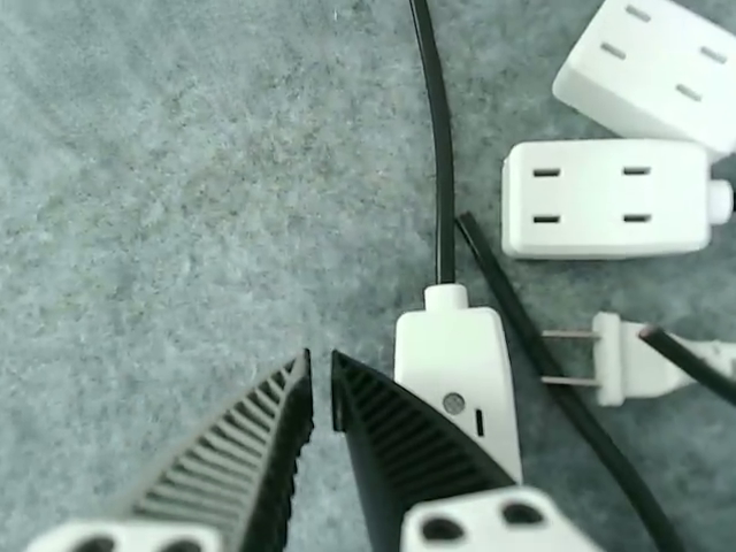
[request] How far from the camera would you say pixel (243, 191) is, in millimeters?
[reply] Approximately 170 mm.
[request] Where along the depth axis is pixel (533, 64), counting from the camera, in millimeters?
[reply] Pixel (533, 64) sits about 163 mm away.
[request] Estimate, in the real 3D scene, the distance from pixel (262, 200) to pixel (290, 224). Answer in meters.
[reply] It comes to 0.013 m.
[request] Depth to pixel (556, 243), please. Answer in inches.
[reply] 5.3 in or so.
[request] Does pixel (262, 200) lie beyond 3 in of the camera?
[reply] yes
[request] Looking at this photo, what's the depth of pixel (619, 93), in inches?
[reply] It's about 5.5 in away.
